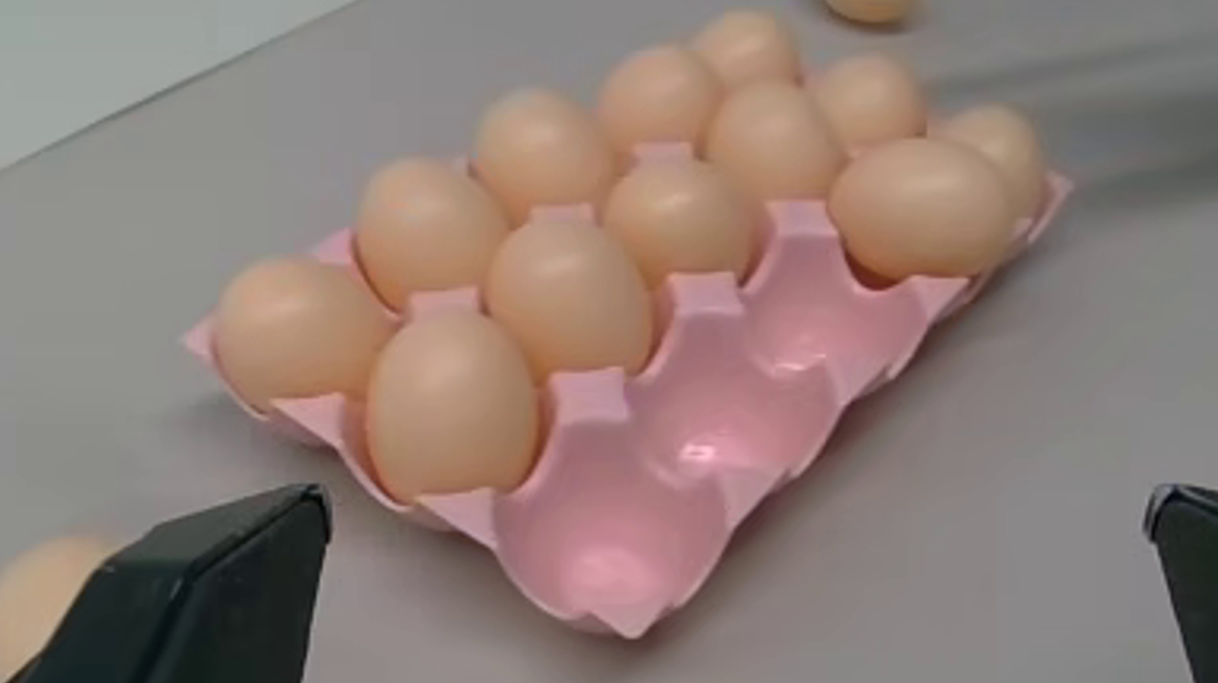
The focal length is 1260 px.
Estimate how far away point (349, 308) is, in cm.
27.8
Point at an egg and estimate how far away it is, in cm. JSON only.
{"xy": [450, 415], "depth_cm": 25.5}
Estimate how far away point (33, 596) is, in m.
0.216
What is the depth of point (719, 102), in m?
0.358
